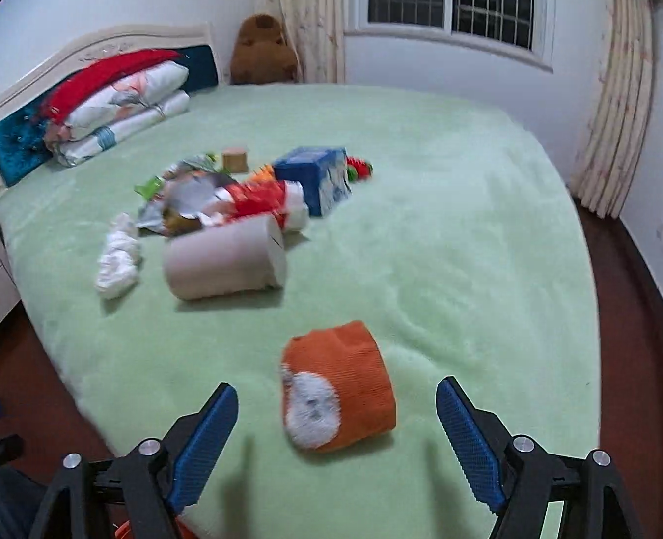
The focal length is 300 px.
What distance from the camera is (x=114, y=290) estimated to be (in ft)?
0.65

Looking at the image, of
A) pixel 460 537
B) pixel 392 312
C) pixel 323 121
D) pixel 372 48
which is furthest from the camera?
pixel 372 48

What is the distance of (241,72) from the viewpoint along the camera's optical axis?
6.131ft

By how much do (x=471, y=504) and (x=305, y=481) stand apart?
0.267ft

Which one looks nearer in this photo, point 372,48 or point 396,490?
point 396,490

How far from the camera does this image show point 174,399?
5.59 inches

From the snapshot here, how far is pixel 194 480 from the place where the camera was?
2.47 inches

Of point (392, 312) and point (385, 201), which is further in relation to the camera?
point (385, 201)

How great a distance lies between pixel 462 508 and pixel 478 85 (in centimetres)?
231.0

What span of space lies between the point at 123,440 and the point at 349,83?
8.245ft

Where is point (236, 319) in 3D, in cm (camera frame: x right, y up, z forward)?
(-6.1, -3.1, 18.6)

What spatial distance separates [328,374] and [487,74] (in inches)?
90.19

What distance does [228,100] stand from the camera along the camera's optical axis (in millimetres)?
1281

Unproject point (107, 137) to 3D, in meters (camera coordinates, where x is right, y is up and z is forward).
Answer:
(-0.903, 0.575, 0.899)

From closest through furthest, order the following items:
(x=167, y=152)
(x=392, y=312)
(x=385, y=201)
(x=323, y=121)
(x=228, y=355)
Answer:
(x=228, y=355) < (x=392, y=312) < (x=385, y=201) < (x=167, y=152) < (x=323, y=121)

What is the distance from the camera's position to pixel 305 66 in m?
2.02

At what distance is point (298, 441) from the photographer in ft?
0.37

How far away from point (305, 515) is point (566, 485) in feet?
0.35

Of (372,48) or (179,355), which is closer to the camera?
(179,355)

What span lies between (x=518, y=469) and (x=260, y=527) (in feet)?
0.38

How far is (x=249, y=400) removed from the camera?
5.62 inches

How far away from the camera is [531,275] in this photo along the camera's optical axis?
22.3 centimetres

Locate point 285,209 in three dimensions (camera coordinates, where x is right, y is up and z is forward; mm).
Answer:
(-37, 49, 241)
